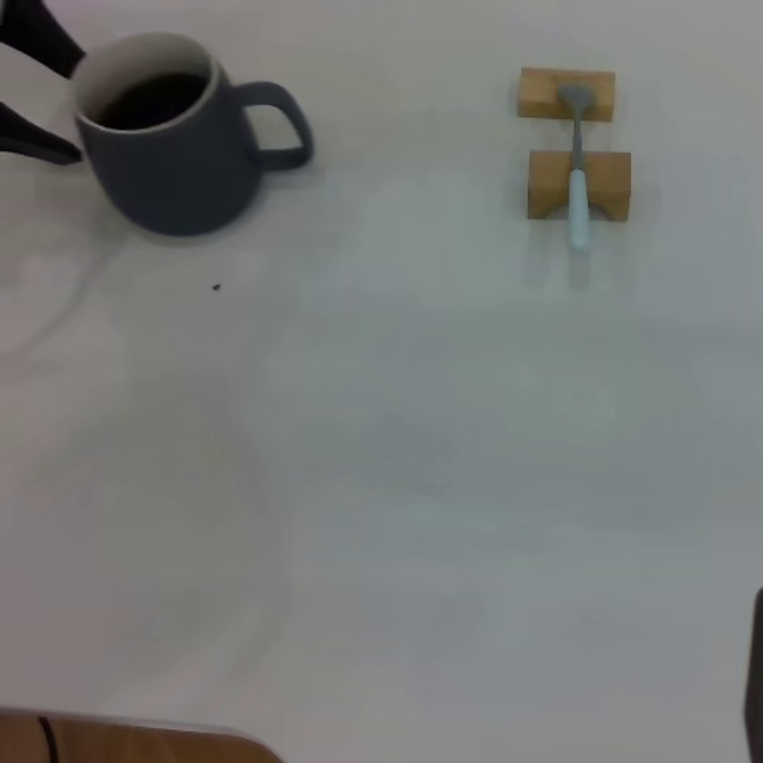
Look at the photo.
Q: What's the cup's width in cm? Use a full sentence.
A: To grasp the cup, the gripper must open about 9.2 cm.
